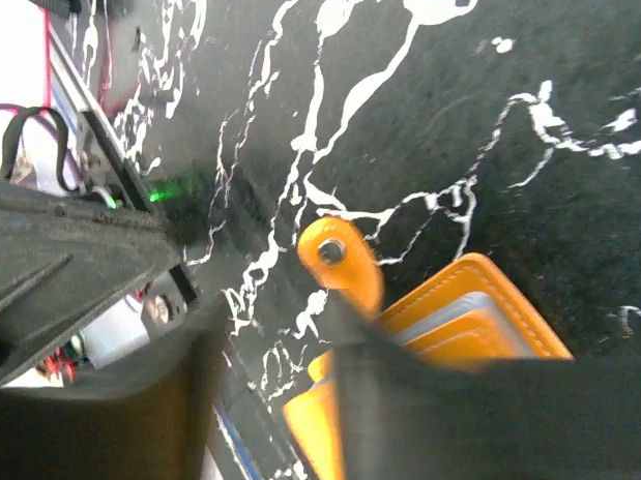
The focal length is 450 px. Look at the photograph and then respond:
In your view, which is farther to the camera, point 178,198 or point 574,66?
point 178,198

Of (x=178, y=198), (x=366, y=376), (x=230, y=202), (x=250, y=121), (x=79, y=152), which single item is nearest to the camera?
(x=366, y=376)

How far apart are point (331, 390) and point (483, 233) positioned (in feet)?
0.197

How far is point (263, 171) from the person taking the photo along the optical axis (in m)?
0.195

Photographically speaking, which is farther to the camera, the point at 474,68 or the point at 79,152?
the point at 79,152

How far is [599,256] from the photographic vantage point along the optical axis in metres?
0.106

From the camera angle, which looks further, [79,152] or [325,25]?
[79,152]

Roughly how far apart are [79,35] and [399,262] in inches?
12.17

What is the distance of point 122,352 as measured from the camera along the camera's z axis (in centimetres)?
46.7

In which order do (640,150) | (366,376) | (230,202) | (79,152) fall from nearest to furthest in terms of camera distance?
(366,376), (640,150), (230,202), (79,152)

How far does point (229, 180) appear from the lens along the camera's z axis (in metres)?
0.217

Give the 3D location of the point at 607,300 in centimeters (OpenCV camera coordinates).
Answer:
(6.7, 1.4, 10.7)

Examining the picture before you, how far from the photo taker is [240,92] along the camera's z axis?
192mm

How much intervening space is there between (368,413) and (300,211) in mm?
123

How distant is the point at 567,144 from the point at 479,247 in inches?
1.39

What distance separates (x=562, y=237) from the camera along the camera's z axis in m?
0.111

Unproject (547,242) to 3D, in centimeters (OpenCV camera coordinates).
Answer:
(5.6, 0.1, 11.4)

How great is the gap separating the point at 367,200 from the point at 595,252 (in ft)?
0.229

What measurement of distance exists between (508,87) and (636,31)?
0.026 metres

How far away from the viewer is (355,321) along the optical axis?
0.108 metres

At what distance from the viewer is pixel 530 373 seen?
0.111 ft

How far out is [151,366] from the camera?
78 millimetres

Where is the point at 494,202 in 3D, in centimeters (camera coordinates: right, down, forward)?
(4.6, -1.0, 12.2)
